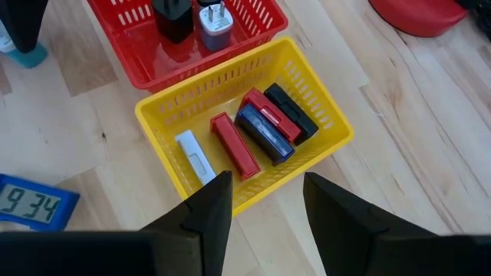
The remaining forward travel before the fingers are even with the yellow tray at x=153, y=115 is 0.109 meters.
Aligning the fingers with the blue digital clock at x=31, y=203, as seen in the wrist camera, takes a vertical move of 0.067 meters down.
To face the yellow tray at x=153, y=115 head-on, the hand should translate 0.089 meters to the left and 0.001 meters up.
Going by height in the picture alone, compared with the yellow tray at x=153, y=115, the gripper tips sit lower.
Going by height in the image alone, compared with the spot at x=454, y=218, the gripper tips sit higher.
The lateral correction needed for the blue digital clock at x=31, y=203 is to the left.
